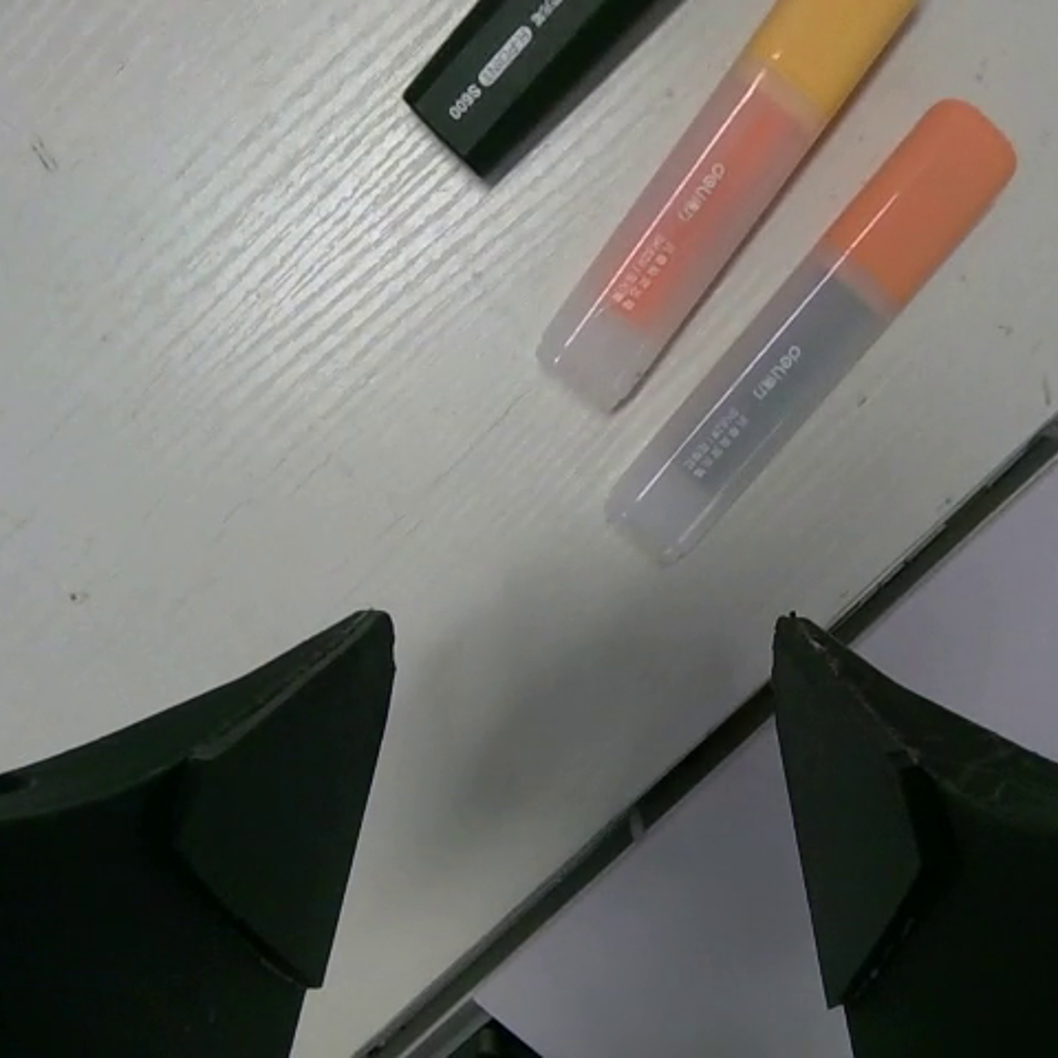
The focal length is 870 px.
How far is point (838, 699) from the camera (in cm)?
10.4
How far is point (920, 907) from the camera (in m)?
0.077
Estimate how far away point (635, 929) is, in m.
0.227
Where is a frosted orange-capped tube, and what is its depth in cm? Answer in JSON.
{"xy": [951, 166], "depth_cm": 18.2}
